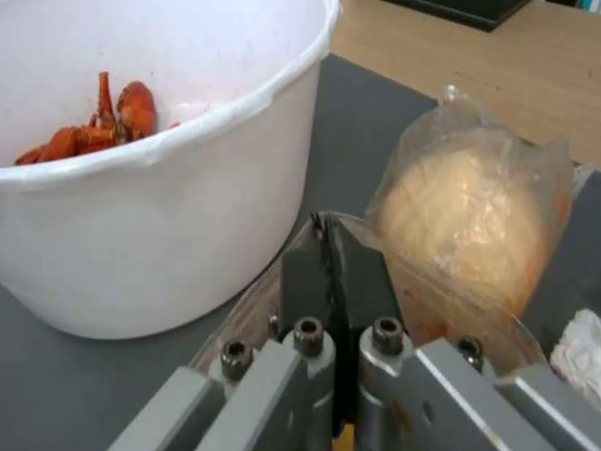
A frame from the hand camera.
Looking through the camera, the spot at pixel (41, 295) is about 15.0 centimetres away.
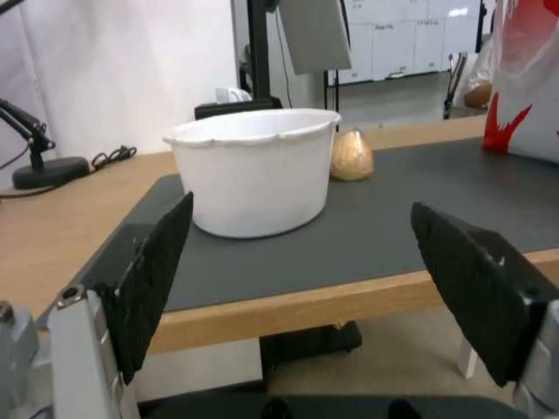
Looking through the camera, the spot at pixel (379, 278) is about 25.4 centimetres away.
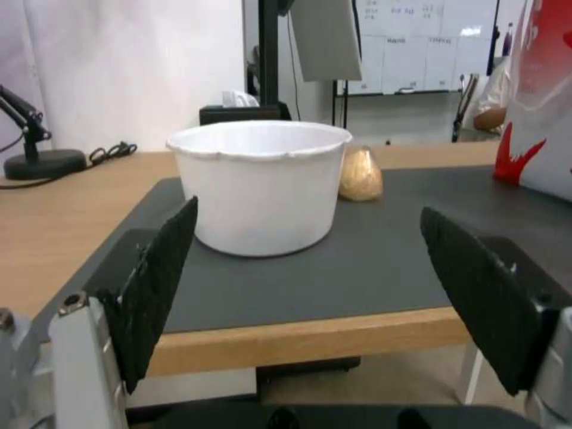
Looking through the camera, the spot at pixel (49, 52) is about 73.5 centimetres away.
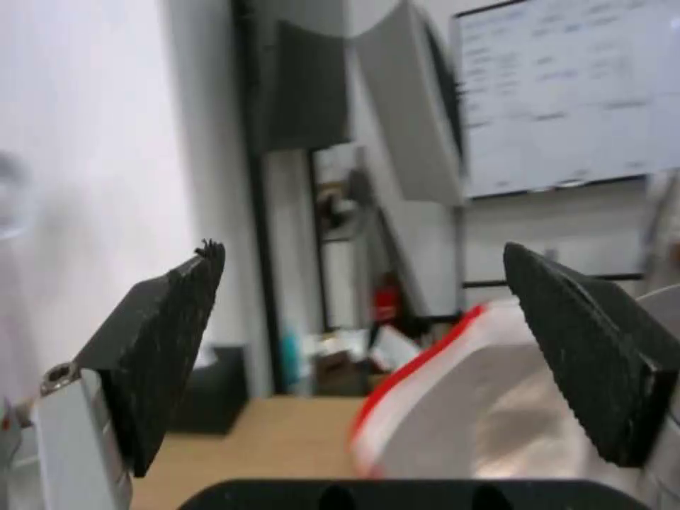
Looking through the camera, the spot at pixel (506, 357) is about 28.7 centimetres away.
